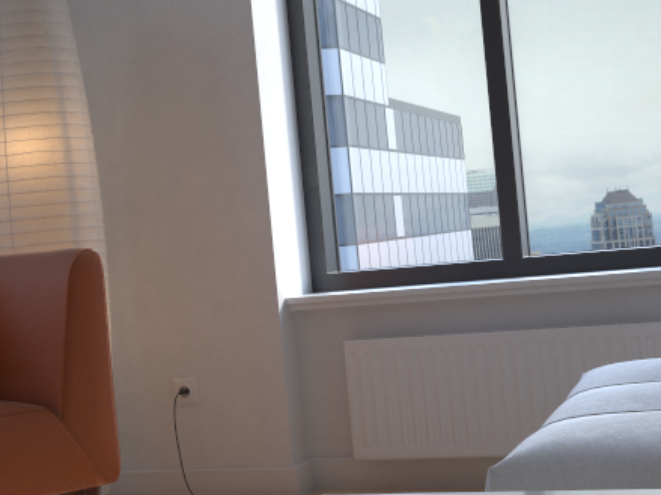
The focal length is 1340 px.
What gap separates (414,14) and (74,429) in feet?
6.60

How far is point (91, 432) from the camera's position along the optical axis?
2.95 m

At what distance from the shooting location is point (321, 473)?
4.13 metres

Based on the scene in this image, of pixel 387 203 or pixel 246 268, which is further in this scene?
pixel 387 203

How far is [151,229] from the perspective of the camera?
4126 millimetres

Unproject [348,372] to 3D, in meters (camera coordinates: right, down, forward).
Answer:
(0.05, 0.37, 4.00)

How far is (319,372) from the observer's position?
414cm

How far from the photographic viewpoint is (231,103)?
13.3ft

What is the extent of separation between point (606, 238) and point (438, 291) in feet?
1.99

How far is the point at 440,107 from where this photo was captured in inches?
170

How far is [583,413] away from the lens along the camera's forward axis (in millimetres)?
2379

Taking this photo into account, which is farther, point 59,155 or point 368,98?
point 368,98

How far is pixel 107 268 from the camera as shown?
12.5 ft

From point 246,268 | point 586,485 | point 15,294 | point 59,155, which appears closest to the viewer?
point 586,485

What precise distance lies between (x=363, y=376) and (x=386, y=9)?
4.01ft

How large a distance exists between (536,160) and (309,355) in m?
0.94

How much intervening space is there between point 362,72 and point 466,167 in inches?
18.3

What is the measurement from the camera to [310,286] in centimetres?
433

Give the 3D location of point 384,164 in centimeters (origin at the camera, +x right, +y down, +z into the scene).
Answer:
(17, -27, 439)

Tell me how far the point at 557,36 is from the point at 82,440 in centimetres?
209

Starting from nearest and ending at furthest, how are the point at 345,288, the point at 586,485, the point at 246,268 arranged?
1. the point at 586,485
2. the point at 246,268
3. the point at 345,288

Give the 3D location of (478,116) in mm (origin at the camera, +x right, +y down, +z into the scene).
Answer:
(465, -415, 4295)

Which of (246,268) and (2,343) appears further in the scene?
(246,268)
